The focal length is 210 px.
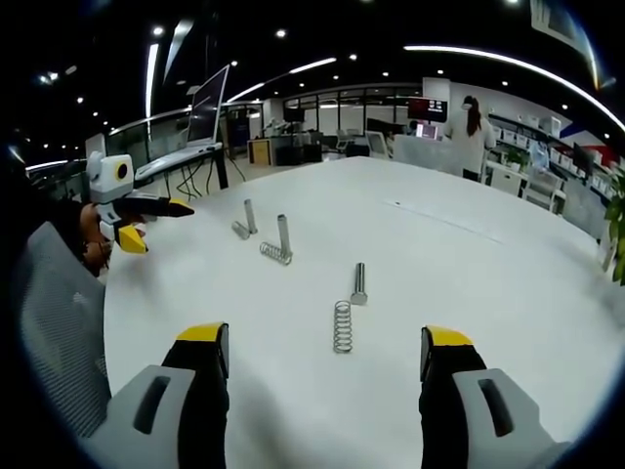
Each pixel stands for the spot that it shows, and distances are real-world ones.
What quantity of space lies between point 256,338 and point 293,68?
5822 mm

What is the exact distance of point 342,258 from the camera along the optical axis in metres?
0.276

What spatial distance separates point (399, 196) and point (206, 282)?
464mm

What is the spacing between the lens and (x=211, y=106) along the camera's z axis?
18.06 inches

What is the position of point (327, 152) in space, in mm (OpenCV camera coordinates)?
(204, -2549, 5792)

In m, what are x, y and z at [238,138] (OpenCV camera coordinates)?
(-2.578, -3.155, 5.600)

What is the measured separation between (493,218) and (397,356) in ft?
1.554

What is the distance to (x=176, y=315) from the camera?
182mm

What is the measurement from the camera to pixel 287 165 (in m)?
5.029

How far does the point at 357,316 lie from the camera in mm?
191

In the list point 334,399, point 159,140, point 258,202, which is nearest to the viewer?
point 334,399

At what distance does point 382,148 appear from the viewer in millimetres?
2345

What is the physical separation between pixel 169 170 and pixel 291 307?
48.1cm

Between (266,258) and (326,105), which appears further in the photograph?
(326,105)

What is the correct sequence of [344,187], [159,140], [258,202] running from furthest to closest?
[159,140], [344,187], [258,202]

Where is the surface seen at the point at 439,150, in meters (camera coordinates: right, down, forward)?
(0.717, -0.528, 1.017)

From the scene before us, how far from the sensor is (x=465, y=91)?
3.188m

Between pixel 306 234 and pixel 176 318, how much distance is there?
0.232 metres

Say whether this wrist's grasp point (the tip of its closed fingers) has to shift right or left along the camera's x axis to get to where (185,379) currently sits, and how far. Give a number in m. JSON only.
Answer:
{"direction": "left", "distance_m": 0.058}

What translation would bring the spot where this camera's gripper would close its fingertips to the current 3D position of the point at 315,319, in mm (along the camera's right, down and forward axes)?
(-9, 17, 64)

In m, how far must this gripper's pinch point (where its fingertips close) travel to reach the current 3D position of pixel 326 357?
0.047

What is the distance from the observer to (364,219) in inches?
14.99

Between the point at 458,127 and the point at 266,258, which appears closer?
the point at 266,258

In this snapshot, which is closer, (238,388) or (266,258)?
(238,388)

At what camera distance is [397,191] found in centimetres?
53.5

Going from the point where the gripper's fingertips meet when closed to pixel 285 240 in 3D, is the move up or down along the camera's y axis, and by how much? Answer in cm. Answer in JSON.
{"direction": "up", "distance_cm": 5.9}

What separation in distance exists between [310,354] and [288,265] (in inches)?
5.15
